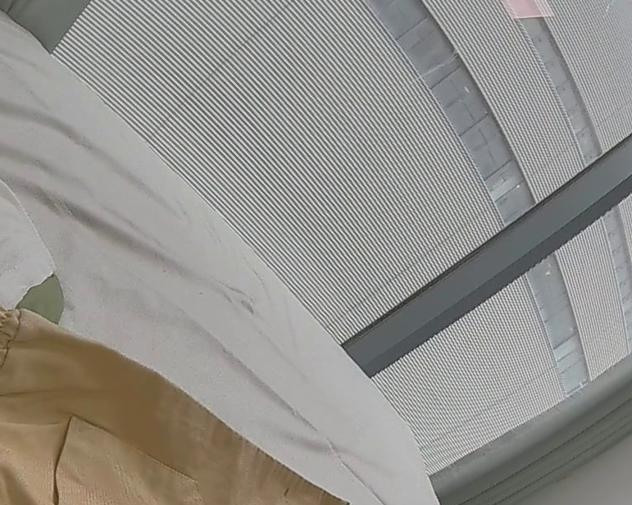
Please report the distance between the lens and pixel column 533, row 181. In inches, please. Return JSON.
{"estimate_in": 59}

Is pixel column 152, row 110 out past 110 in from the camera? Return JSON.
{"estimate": false}

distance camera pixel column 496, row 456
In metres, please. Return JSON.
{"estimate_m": 1.62}

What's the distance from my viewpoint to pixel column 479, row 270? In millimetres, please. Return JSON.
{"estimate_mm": 1479}

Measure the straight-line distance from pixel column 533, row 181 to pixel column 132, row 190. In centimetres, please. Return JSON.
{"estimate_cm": 133}

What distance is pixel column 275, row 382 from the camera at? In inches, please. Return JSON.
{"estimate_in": 23}

